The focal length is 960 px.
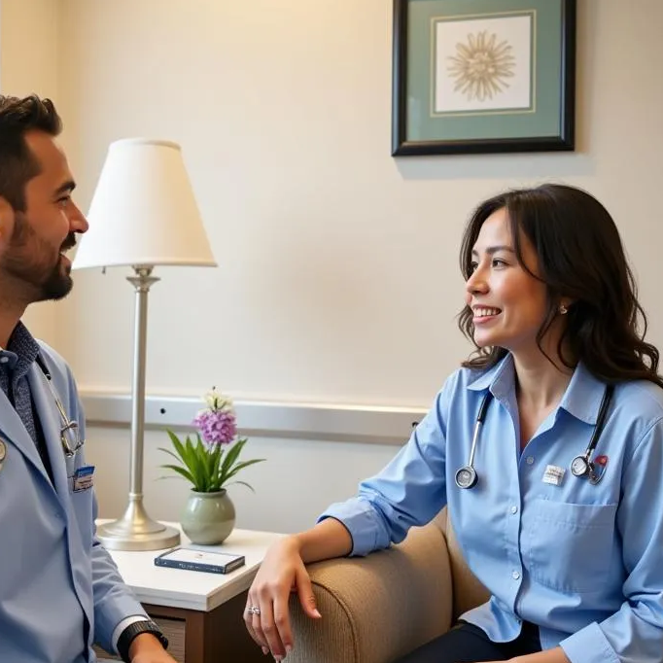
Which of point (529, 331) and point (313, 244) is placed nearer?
point (529, 331)

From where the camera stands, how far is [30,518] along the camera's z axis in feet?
4.29

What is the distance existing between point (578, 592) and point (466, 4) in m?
1.58

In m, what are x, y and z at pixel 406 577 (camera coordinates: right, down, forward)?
(0.15, 0.49, 1.89)

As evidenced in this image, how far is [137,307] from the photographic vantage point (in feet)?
7.90

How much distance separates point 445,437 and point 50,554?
33.5 inches

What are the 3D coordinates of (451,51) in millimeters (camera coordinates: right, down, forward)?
(309, -726, 2566)

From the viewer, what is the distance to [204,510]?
2307 millimetres

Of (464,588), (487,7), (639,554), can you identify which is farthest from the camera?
(487,7)

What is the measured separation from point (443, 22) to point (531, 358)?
115 cm

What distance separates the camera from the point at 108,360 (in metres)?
2.87

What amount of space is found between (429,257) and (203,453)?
31.3 inches

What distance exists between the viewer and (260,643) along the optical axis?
1.67 metres

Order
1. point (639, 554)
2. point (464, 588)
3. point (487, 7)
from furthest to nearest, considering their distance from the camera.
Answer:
point (487, 7) > point (464, 588) > point (639, 554)

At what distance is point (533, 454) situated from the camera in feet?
5.72

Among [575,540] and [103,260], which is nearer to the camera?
[575,540]

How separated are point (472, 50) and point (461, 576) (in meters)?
1.34

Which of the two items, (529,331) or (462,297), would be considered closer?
(529,331)

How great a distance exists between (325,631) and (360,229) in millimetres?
1260

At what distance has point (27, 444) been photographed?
133 cm

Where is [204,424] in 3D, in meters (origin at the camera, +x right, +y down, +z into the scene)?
(-0.31, 0.22, 2.31)

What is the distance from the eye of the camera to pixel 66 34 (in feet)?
9.53

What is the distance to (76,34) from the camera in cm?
289
